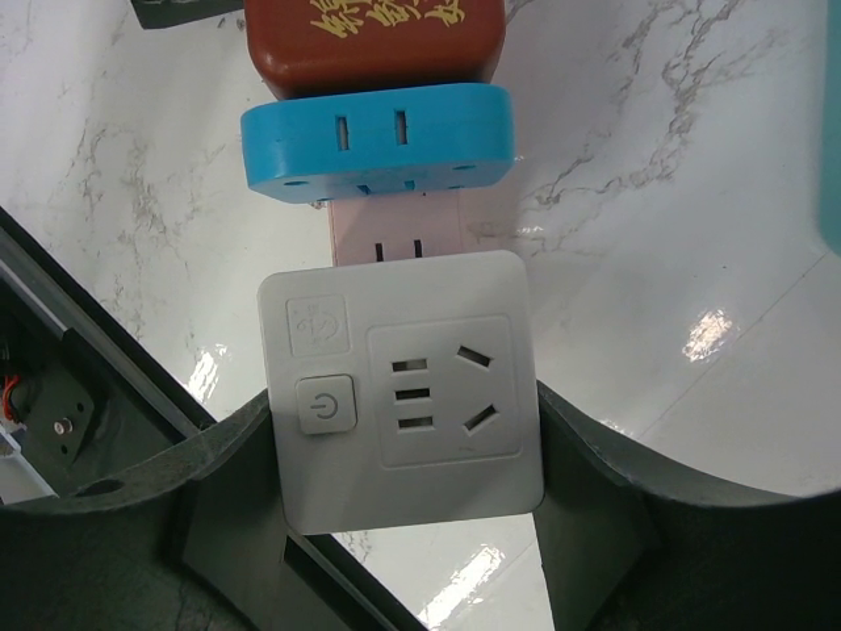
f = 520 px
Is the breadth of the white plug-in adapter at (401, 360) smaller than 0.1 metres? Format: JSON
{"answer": true}

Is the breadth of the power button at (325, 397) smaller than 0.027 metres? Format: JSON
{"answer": true}

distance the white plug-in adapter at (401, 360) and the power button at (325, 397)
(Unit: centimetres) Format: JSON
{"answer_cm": 1.8}

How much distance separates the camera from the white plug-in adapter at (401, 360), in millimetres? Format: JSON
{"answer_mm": 112}

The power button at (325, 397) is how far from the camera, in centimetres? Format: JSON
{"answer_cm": 11.2}

